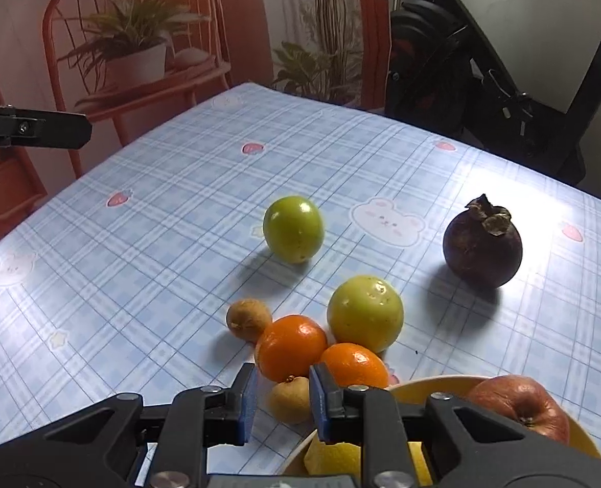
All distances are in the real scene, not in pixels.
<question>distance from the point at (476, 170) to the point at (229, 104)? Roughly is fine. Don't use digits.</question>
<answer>Three hundred sixty-five millimetres</answer>
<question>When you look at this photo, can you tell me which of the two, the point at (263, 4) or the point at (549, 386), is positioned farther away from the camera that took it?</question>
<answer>The point at (263, 4)</answer>
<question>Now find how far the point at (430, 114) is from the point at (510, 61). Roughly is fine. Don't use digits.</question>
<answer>Three hundred seventy-nine millimetres</answer>
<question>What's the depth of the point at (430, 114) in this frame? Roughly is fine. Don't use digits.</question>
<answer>One thousand one hundred forty-seven millimetres</answer>
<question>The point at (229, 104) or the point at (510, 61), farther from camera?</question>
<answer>The point at (510, 61)</answer>
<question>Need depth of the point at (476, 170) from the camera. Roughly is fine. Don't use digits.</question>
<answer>Three hundred eighty-one millimetres</answer>
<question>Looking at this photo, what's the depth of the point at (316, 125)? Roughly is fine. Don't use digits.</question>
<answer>Four hundred sixty-seven millimetres</answer>
